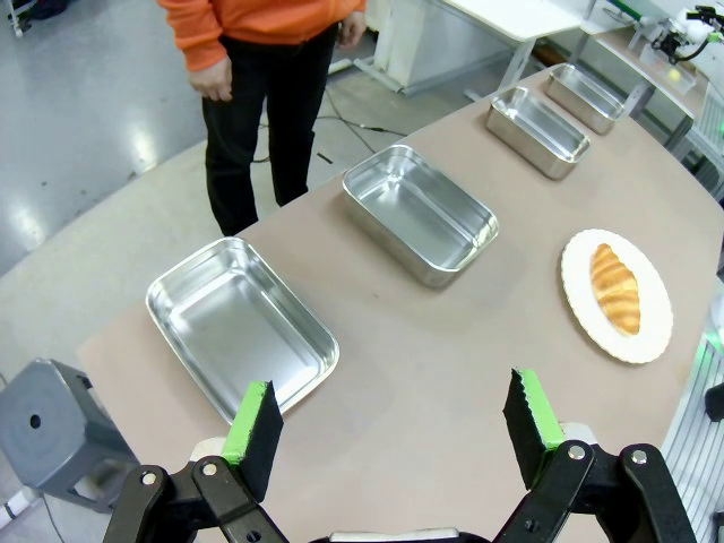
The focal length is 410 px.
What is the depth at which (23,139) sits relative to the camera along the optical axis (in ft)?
5.297

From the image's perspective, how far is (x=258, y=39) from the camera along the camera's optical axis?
0.710 m

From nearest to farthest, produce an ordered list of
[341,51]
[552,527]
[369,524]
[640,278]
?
[552,527] → [369,524] → [640,278] → [341,51]

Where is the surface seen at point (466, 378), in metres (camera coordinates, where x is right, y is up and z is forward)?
(0.118, -0.113, 0.442)

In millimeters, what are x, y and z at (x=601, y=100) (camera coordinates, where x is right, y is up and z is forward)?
(560, 415, 785)

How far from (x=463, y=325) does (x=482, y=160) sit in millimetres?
302

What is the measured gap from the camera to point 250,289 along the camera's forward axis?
453 millimetres

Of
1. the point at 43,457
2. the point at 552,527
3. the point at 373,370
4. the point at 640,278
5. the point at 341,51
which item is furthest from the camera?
the point at 341,51

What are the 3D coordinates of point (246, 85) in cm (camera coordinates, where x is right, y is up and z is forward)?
(-26.3, 43.6, 83.8)

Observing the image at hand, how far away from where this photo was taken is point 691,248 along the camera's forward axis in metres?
0.635

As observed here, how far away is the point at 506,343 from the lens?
47.2cm

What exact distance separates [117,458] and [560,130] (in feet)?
3.916

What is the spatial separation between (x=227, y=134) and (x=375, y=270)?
0.696 m

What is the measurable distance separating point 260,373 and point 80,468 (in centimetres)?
68.6

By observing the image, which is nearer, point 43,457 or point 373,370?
point 373,370

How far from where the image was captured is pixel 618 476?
0.086 m

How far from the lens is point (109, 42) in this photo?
84.93 inches

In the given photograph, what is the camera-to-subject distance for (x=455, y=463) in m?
0.392

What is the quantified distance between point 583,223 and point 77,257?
1.695 meters

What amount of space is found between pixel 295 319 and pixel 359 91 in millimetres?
1997

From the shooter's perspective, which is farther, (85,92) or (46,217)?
(85,92)

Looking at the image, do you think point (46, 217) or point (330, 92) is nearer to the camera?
point (46, 217)

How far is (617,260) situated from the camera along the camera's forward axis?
1.712ft
